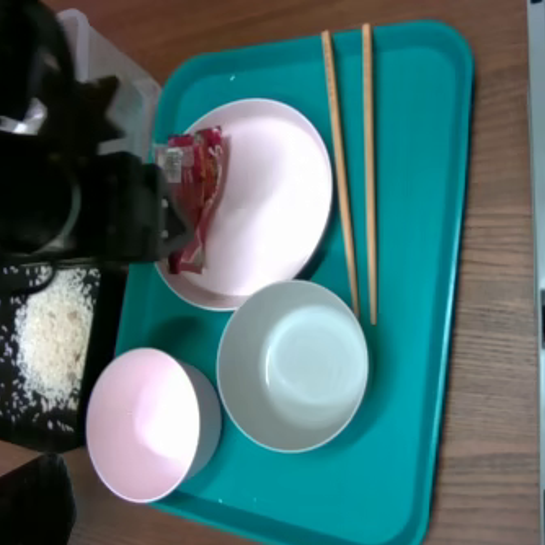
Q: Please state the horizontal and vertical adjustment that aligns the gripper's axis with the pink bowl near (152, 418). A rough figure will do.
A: 15 cm left / 23 cm down
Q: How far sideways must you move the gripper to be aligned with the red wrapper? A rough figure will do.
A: 12 cm left
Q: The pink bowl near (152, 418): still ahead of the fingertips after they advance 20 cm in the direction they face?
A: Yep
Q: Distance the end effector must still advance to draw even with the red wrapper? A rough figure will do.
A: Approx. 41 cm
